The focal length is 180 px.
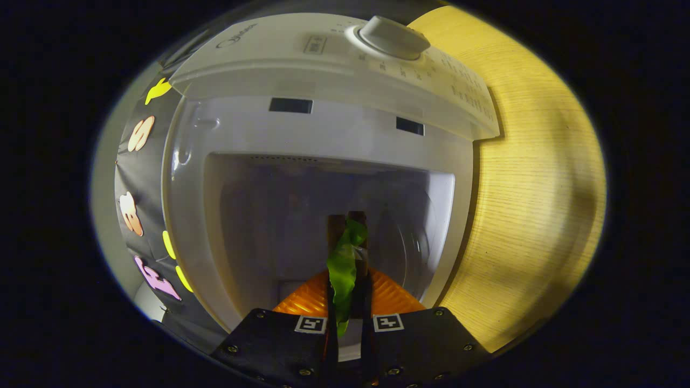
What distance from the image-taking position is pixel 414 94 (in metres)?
0.082

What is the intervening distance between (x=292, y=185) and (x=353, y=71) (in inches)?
8.01

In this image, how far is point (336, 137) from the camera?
0.094 meters

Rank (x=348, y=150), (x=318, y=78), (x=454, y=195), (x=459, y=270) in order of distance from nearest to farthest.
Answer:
(x=318, y=78), (x=348, y=150), (x=454, y=195), (x=459, y=270)

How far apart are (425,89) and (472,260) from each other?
198 mm

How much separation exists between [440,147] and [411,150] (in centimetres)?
3.2

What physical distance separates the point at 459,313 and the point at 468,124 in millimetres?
247

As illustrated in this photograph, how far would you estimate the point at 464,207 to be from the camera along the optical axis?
0.149 metres

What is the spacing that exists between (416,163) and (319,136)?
0.071 metres

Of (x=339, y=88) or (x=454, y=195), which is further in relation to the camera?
(x=454, y=195)

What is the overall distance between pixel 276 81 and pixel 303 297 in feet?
0.444

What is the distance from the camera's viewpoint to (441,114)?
0.099 metres

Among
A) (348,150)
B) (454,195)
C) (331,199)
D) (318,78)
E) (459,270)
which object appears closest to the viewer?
(318,78)

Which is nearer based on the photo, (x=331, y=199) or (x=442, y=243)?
(x=442, y=243)

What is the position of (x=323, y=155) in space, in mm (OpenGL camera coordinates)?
(-15, 29, -94)

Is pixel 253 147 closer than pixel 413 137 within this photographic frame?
Yes

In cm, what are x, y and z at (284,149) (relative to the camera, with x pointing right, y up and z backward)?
(-3.4, 3.2, -8.5)

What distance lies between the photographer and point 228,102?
0.061 meters

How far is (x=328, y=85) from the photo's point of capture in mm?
74

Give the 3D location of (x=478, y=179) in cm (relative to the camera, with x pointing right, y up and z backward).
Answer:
(14.2, 2.8, -15.6)

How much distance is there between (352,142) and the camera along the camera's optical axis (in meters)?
0.098

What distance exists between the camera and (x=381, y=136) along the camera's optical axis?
103 mm

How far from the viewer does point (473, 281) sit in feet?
0.485
